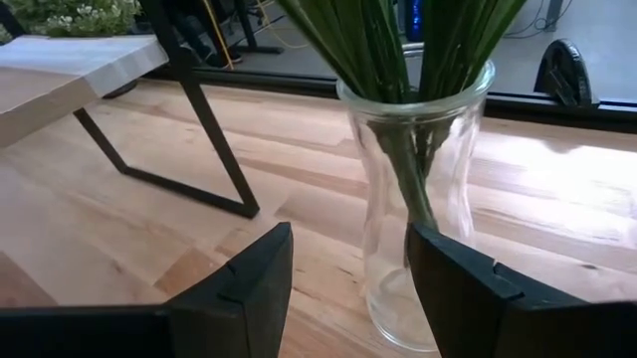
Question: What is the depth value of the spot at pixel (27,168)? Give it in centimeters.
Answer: ~41.4 cm

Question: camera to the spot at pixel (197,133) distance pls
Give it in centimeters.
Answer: ~39.7 cm

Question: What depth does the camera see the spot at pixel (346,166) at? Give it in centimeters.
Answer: ~29.2 cm

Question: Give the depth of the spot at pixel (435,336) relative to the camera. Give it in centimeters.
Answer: ~8.6 cm

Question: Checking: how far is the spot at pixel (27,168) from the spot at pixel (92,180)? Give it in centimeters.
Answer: ~13.4 cm

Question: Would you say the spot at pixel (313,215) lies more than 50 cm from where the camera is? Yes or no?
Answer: no

